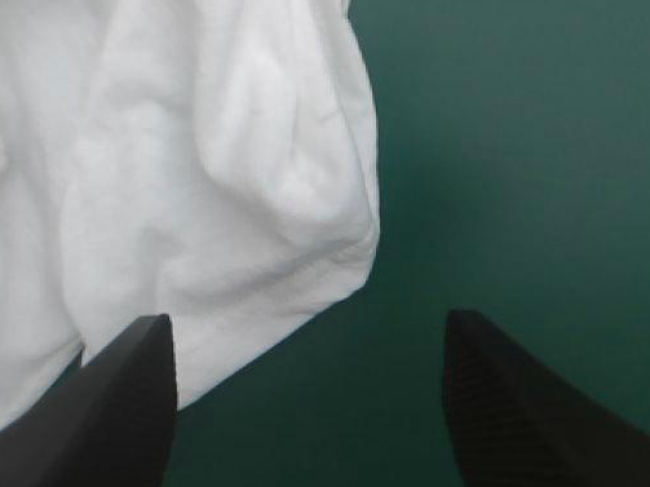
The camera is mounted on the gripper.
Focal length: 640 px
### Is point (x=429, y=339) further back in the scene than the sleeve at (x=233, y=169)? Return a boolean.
True

